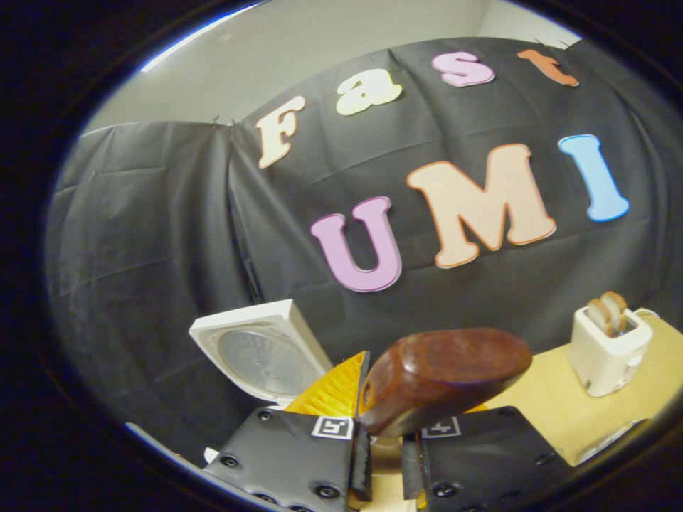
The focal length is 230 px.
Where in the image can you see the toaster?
(605, 348)

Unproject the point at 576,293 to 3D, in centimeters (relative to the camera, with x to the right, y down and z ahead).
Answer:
(65.0, 11.8, 37.2)

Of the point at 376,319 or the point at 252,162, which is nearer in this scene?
the point at 376,319

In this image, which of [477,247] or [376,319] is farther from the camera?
[376,319]

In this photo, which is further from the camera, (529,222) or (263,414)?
(529,222)

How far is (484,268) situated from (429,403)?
60.0 centimetres

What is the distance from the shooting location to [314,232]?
76.2 cm

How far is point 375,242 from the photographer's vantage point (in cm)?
65.9

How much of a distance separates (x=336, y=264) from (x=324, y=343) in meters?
0.350

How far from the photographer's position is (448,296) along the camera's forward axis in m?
0.573

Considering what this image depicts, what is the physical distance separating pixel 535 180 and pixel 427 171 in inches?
12.39

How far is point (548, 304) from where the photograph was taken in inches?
16.78

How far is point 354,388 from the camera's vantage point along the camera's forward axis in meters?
0.092

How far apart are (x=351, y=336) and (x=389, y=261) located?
327mm

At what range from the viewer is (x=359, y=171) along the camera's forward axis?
0.651 m

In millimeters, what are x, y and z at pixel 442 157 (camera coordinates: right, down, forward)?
(266, -317, 534)

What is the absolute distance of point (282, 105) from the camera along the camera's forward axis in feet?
2.535

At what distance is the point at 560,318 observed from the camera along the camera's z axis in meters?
0.401

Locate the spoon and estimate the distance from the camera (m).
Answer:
(445, 378), 0.038 m
